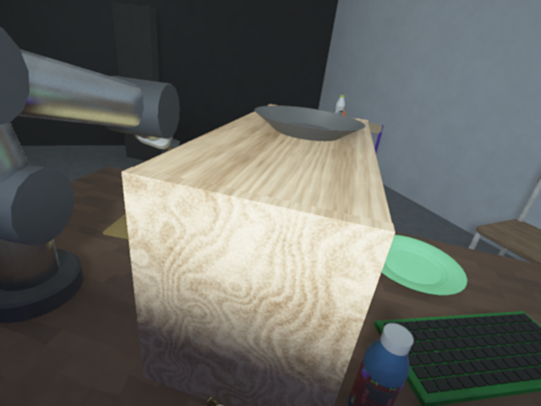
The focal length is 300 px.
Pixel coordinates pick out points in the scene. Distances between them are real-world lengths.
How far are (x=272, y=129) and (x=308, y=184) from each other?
21.4cm

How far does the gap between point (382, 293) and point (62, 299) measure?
0.538 meters

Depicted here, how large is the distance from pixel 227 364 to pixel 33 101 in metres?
0.389

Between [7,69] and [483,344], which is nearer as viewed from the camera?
[7,69]

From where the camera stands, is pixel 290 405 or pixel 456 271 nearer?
pixel 290 405

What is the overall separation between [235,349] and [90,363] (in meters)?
0.215

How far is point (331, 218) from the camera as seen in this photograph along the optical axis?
225 mm

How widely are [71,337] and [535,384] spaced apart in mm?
644

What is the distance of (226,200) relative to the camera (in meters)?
0.241

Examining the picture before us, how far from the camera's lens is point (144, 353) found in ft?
1.160

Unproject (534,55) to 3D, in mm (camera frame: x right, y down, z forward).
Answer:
(1842, -1029, 2102)

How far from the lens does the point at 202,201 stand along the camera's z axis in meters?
0.247

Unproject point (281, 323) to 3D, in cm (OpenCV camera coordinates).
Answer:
(1.0, 11.2, 28.0)

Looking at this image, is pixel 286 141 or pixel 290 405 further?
pixel 286 141

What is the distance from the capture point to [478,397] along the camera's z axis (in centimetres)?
39.6

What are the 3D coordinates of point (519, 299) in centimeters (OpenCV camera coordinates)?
(50.0, 19.3, 60.5)

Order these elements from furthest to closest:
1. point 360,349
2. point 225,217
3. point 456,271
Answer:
point 456,271
point 360,349
point 225,217

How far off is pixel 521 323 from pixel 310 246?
51.9cm

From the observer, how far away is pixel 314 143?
0.424 metres

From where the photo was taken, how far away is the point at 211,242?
26.2cm

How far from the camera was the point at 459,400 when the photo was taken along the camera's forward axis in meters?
0.391

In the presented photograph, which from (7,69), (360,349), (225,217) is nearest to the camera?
(225,217)

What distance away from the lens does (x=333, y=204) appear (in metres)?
0.249
